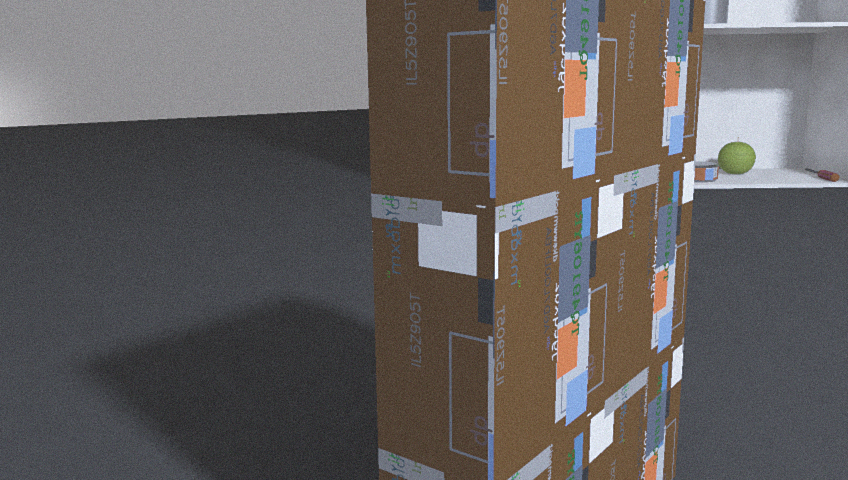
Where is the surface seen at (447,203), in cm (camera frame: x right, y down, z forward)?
(0.8, -1.2, 25.4)

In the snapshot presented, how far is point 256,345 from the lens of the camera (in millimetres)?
655

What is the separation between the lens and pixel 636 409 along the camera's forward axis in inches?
14.49

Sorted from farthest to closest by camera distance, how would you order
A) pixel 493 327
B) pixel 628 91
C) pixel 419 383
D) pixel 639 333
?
pixel 639 333 > pixel 628 91 > pixel 419 383 > pixel 493 327

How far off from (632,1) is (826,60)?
5.189 feet

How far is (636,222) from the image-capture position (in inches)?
13.35

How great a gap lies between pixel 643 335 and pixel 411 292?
0.483 ft

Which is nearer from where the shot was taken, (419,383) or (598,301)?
(419,383)

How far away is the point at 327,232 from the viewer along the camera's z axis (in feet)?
3.708

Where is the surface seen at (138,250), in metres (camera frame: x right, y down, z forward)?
(-0.390, 0.014, 1.027)

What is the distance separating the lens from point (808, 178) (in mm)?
1581

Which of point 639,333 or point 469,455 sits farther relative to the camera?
point 639,333

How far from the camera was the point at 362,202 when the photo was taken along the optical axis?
1398mm

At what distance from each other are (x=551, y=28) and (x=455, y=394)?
13.1cm

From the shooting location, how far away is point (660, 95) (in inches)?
13.54

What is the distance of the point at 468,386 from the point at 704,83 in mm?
1636

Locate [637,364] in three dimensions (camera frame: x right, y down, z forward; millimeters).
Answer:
(103, 60, 362)

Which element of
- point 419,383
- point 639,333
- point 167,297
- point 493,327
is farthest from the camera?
point 167,297

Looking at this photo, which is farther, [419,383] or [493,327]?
[419,383]

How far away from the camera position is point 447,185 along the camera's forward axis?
252 mm

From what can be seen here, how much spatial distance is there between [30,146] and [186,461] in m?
2.622

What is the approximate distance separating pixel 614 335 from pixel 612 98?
10.5cm

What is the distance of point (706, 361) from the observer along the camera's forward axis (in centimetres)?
60.5
